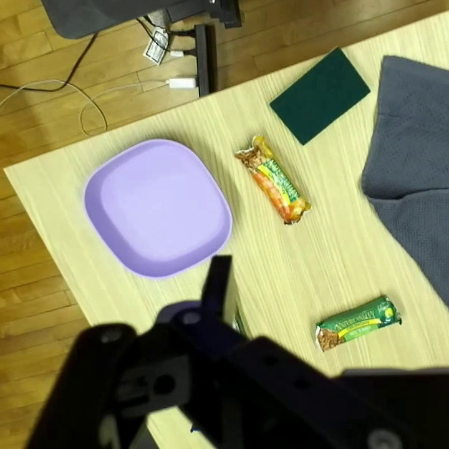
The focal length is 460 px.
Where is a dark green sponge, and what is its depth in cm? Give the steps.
Location: (321, 95)
Opposite edges: (285, 125), (355, 68)
Size in the image = sqrt((355 - 285)^2 + (125 - 68)^2) = 90 px
Physical size: about 11.0 cm
Depth = focal length * physical size / size in the image = 460 * 11.0 / 90 = 56.2 cm
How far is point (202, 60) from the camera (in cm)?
120.7
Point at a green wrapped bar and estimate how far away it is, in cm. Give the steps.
Location: (358, 322)
Opposite edges: (315, 337), (396, 307)
Size in the image = sqrt((396 - 315)^2 + (337 - 307)^2) = 86 px
Physical size: about 12.9 cm
Depth = focal length * physical size / size in the image = 460 * 12.9 / 86 = 69.0 cm
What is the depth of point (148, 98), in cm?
129.9
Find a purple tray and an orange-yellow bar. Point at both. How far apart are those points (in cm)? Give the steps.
Purple tray: at (158, 202), depth: about 64.2 cm
Orange-yellow bar: at (274, 181), depth: about 60.0 cm
Difference in the image plane: about 16.5 cm
Depth difference = 64.2 - 60.0 = 4.2 cm
Straight-line distance = sqrt(difference in the image plane^2 + depth difference^2) = sqrt(16.5^2 + 4.2^2) = 17.0 cm
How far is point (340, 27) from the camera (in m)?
1.21
